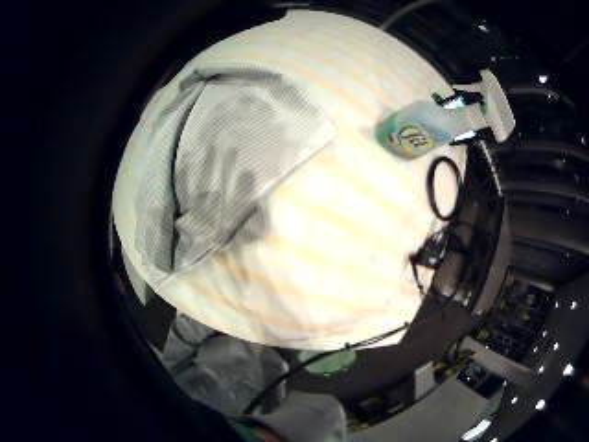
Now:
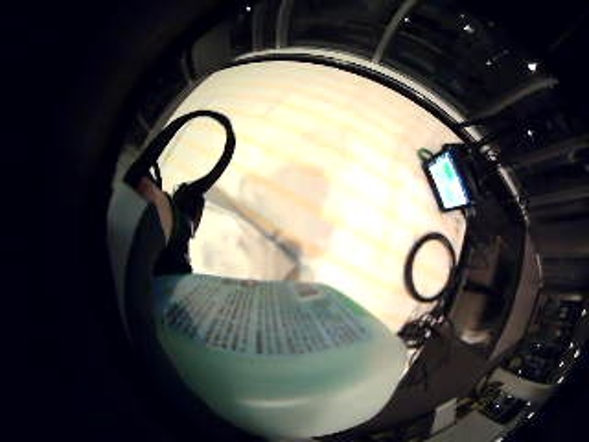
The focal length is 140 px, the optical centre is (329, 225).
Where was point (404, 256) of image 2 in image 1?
[427, 168]
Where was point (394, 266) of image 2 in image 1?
[420, 173]
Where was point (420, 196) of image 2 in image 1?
hidden
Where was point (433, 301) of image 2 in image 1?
[446, 221]
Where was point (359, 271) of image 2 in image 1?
[396, 168]
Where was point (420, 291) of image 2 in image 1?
[439, 207]
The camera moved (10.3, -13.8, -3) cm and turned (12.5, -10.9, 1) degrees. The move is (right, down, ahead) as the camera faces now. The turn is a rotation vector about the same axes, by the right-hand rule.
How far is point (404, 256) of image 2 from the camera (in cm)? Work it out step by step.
Same point in image 1: (427, 168)
Lens distortion: too large to triangulate
Depth ≈ 25.1 cm
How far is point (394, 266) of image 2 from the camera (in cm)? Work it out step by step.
Same point in image 1: (420, 173)
Lens distortion: too large to triangulate
Depth ≈ 24.8 cm
